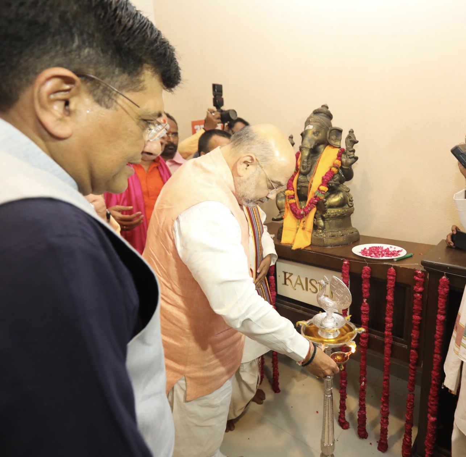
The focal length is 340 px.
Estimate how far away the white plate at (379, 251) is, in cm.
181.2
